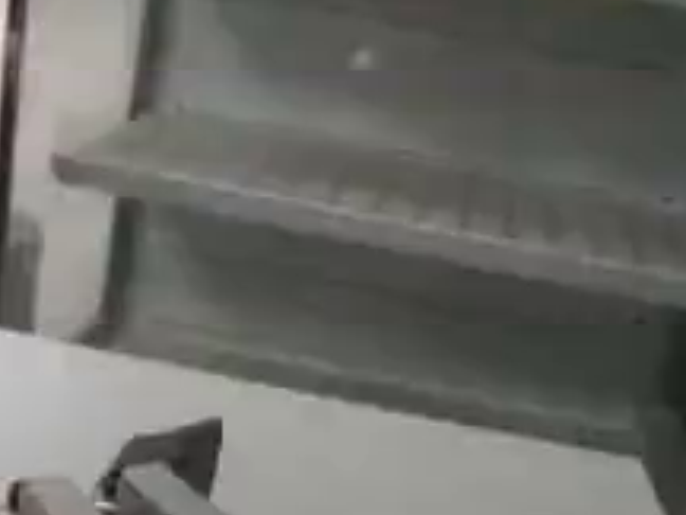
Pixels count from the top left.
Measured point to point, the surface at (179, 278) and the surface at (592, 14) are 78 centimeters apart.
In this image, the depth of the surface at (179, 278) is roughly 176 centimeters.
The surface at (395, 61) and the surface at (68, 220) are 54 centimeters apart.
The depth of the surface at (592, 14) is 156 centimeters.
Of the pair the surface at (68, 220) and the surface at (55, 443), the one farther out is the surface at (68, 220).
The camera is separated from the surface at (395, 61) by 163 centimeters.
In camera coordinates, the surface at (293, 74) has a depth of 166 centimeters.
